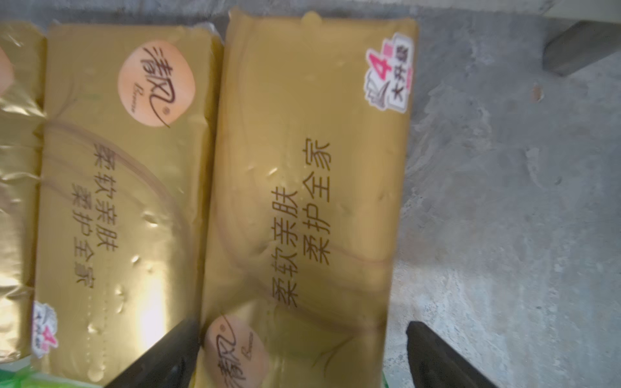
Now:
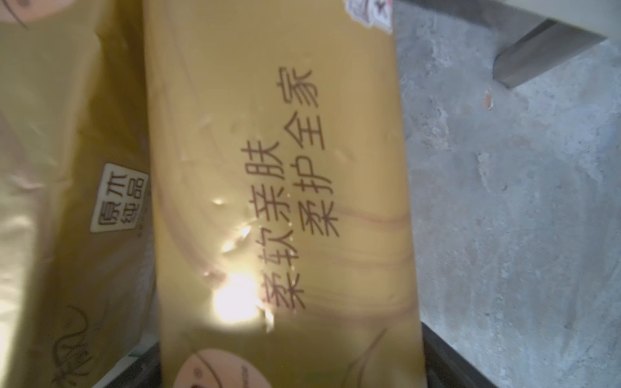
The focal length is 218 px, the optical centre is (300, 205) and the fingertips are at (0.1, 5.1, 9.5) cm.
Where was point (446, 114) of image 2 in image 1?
[488, 113]
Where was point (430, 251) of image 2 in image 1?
[474, 249]
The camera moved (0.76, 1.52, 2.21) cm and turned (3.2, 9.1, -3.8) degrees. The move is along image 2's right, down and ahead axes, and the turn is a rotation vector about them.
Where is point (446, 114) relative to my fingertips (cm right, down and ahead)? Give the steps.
Match in image 1: (488, 113)
Lens distortion: small
With the camera's turn undone = (488, 113) rotated by (-3.2, -9.1, 3.8) degrees = (436, 146)
Shift in y = 146 - 114 = 32 px
Pixels from centre = 146 - 205 = -59 px
Depth = (focal length * move down - pixels from centre * move ahead) / shift = (218 * 1.52 - (-59) * 2.21) / 32 = (331.36 - (-130.39)) / 32 = 461.75 / 32 = 14.4 cm
Right of the camera: about 9.7 cm
Down from the camera: about -5.6 cm
Offset = (right, down, depth) - fingertips = (9.7, -5.6, 14.4) - (0.1, 5.1, 9.5) = (9.6, -10.7, 4.9) cm
Between the fingers? no
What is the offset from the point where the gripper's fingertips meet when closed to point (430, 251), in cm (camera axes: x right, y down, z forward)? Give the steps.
Match in image 1: (474, 249)
Lens distortion: small
With the camera's turn undone = (474, 249) rotated by (-3.2, -9.1, 3.8) degrees = (422, 266)
Shift in y = 266 - 251 = 15 px
Pixels from centre = 266 - 205 = 61 px
Depth = (focal length * move down - pixels from centre * move ahead) / shift = (218 * 1.52 - 61 * 2.21) / 15 = (331.36 - 134.81) / 15 = 196.55 / 15 = 13.1 cm
Right of the camera: about 7.9 cm
Down from the camera: about 2.6 cm
Offset = (right, down, depth) - fingertips = (7.9, 2.6, 13.1) - (0.1, 5.1, 9.5) = (7.8, -2.5, 3.6) cm
Between the fingers? no
